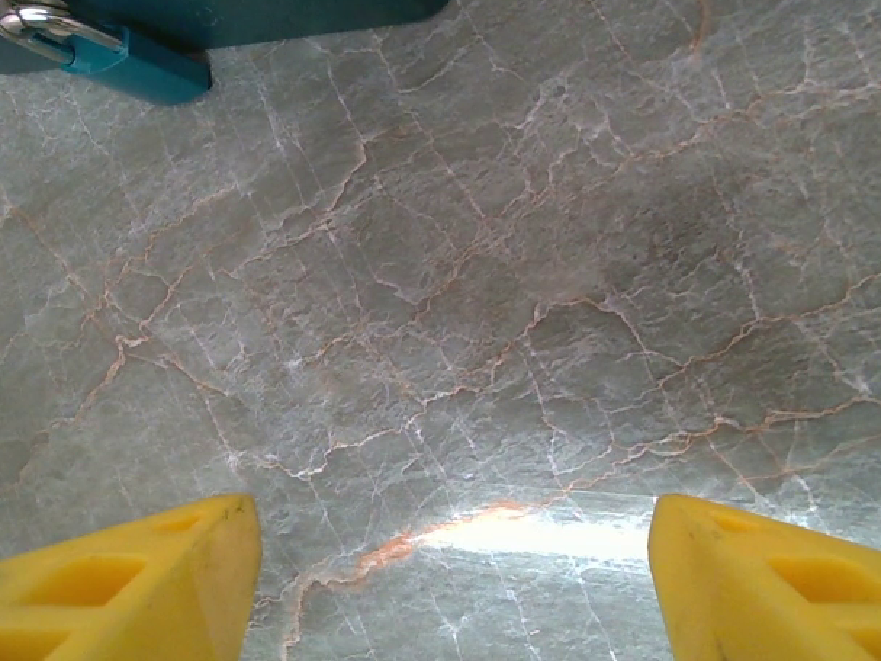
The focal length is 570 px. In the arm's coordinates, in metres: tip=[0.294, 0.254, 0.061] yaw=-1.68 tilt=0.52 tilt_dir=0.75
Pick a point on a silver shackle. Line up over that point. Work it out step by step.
Silver shackle: pixel (38, 18)
Spot straight below the gripper: (529, 437)
Offset right in the image ≈ -0.095 m
Offset up in the image ≈ 0.092 m
Image right, in the arm's axes = (cos(yaw), sin(yaw)) = (cos(-1.68), sin(-1.68)) = (-0.109, -0.994)
Image up, in the arm's axes = (-sin(yaw), cos(yaw)) = (0.994, -0.109)
Move = offset right · image right + offset up · image up = -0.095 · (-0.109, -0.994) + 0.092 · (0.994, -0.109) = (0.102, 0.084) m
Target = tip + move = (0.294, 0.254) + (0.102, 0.084) = (0.396, 0.338) m
Distance to move = √(0.102² + 0.084²) = 0.132 m
Lined up before moving (within 0.02 m)? 0.132 ≥ 0.02, so no
